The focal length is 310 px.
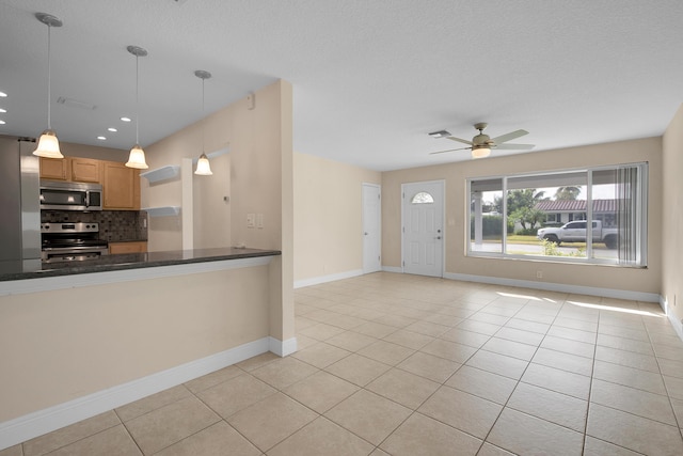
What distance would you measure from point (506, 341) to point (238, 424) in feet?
8.83

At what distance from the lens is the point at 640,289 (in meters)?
4.77

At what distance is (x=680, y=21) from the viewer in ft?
6.41

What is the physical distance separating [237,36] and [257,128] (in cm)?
96

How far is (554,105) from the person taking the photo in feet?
11.1

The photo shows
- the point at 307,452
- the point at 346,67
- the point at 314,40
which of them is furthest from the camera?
the point at 346,67

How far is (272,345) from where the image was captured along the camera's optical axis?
2943mm

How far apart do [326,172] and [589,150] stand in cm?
460

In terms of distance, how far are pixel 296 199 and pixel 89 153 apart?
11.4ft

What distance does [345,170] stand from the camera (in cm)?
670

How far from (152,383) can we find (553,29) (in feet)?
12.3

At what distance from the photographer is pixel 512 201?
237 inches

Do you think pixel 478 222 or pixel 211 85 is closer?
pixel 211 85

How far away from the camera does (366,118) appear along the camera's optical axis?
3.82 meters

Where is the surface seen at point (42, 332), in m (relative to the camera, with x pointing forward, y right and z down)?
(1.83, -1.78, 0.62)

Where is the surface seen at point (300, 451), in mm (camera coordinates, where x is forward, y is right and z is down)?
(1672, -224, 1215)

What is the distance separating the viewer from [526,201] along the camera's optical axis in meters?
5.84

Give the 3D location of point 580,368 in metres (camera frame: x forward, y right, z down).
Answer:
(2.60, 2.02, 1.19)

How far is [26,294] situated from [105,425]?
0.92 m

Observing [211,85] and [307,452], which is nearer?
[307,452]

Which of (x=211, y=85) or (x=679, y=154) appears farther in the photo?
(x=679, y=154)

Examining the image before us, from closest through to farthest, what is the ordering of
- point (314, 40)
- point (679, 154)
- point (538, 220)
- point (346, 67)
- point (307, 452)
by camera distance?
point (307, 452), point (314, 40), point (346, 67), point (679, 154), point (538, 220)

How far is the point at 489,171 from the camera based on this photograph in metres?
6.10
